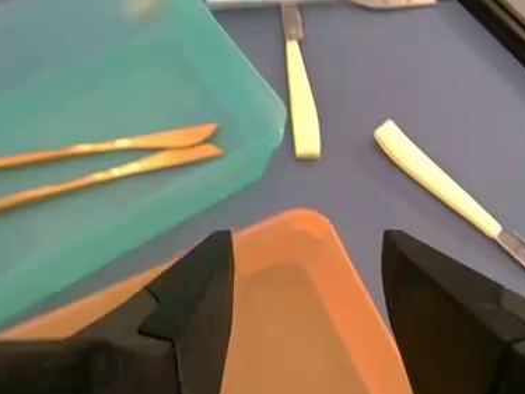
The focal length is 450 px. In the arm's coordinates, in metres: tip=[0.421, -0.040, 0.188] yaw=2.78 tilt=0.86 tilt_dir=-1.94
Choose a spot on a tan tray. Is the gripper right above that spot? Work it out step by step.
Tan tray: pixel (315, 382)
Where the gripper would land: (279, 364)
Gap right in the picture ≈ 0.022 m
Gap up in the picture ≈ -0.010 m
Picture right, in the arm's axes = (cos(yaw), sin(yaw)) = (cos(2.78), sin(2.78)) = (-0.935, 0.354)
Picture up, in the arm's axes = (-sin(yaw), cos(yaw)) = (-0.354, -0.935)
Move = gap right · picture right + gap up · picture up = 0.022 · (-0.935, 0.354) + (-0.010) · (-0.354, -0.935) = (-0.017, 0.017) m
Target = tip + move = (0.421, -0.040) + (-0.017, 0.017) = (0.404, -0.023) m
Length of the move = √((-0.017)² + 0.017²) = 0.024 m
Lined up (within 0.02 m)? 0.024 ≥ 0.02, so no
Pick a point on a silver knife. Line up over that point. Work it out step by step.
Silver knife: pixel (304, 112)
Where the gripper would land: (279, 364)
Gap right in the picture ≈ 0.021 m
Gap up in the picture ≈ 0.178 m
Picture right, in the arm's axes = (cos(yaw), sin(yaw)) = (cos(2.78), sin(2.78)) = (-0.935, 0.354)
Picture up, in the arm's axes = (-sin(yaw), cos(yaw)) = (-0.354, -0.935)
Move = gap right · picture right + gap up · picture up = 0.021 · (-0.935, 0.354) + 0.178 · (-0.354, -0.935) = (-0.083, -0.159) m
Target = tip + move = (0.421, -0.040) + (-0.083, -0.159) = (0.338, -0.199) m
Length of the move = √((-0.083)² + (-0.159)²) = 0.179 m
Already lined up (within 0.02 m)? 0.179 ≥ 0.02, so no
